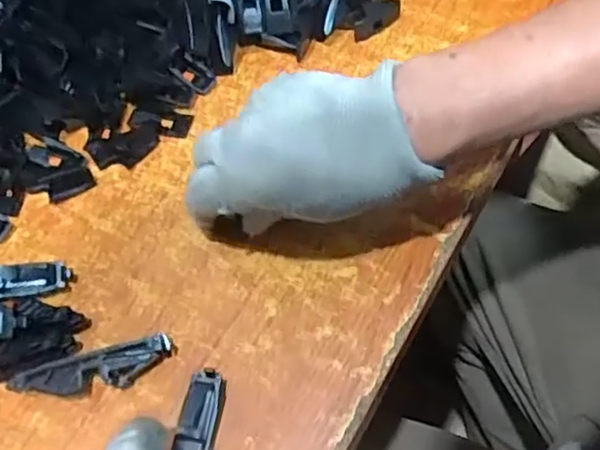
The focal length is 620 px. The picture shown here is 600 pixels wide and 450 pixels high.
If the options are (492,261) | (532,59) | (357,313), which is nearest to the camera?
(532,59)

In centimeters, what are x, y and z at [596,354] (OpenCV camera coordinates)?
(21.1, 9.3, 41.8)

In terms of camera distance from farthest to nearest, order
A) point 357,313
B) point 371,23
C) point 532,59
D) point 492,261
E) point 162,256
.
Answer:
1. point 492,261
2. point 371,23
3. point 162,256
4. point 357,313
5. point 532,59

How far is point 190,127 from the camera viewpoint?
1.404 feet

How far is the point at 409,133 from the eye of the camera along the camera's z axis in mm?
294

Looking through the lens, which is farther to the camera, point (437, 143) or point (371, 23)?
point (371, 23)

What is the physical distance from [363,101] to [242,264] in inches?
5.08

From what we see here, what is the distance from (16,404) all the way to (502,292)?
1.125 feet

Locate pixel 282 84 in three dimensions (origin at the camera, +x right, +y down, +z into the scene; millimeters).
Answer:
(-8, -70, 315)

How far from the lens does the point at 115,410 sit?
1.121ft

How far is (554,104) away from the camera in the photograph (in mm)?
289

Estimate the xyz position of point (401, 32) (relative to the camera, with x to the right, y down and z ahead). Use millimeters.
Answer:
(73, -138, 442)

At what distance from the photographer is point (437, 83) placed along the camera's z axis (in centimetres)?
29.2

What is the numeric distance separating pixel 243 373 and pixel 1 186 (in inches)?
7.88

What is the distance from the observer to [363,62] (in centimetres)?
43.6

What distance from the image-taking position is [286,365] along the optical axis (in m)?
0.34

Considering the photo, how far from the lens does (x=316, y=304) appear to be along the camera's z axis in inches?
13.85

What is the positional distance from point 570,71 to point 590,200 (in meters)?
0.30

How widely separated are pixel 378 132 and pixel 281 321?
122 millimetres

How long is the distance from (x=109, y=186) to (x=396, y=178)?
7.97 inches

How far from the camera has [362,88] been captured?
0.30m

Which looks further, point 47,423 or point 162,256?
point 162,256
